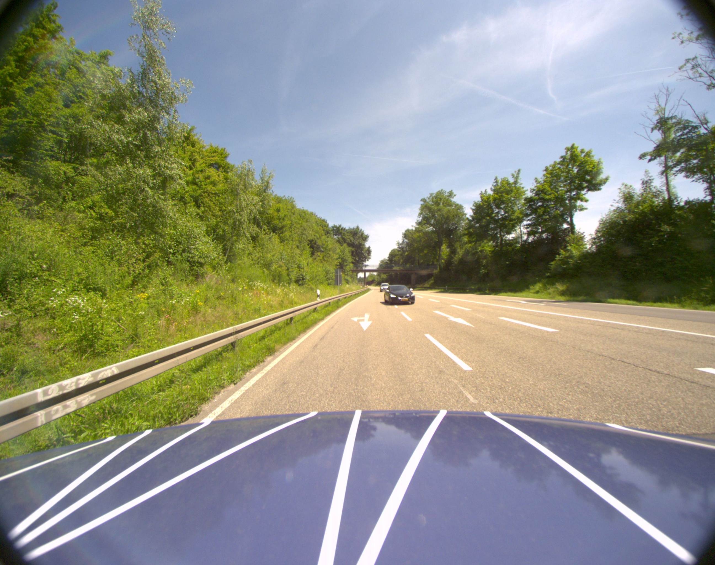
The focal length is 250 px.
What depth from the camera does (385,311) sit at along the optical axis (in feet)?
48.7

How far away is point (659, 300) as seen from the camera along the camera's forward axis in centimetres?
1510

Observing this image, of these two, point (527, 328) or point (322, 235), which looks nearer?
point (527, 328)

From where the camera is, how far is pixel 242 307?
12.3 m

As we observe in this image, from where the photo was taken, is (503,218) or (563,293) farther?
(503,218)

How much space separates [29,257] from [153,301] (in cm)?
285

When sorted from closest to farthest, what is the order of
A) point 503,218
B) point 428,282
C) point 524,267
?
1. point 524,267
2. point 503,218
3. point 428,282

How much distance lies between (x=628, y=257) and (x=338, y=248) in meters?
43.6

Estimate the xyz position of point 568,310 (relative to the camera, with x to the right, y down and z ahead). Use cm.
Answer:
(1027, 123, 1228)

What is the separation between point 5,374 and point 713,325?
55.5ft

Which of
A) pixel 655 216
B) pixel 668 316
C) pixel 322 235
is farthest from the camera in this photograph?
pixel 322 235

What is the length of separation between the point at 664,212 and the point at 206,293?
28541 mm

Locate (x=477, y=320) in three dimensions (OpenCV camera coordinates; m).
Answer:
(4.87, 1.44, 10.31)

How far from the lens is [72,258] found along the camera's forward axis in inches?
298

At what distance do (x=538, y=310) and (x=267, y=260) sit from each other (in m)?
19.0

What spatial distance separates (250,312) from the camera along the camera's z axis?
1213cm

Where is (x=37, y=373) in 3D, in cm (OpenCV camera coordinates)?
(-545, 148, 425)

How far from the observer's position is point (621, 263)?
1856cm

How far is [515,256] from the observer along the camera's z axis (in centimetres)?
3198

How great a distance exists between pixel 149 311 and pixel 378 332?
7.43 m

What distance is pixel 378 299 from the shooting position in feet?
84.9

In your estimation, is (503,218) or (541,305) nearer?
(541,305)

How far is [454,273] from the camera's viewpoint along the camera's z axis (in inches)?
1970
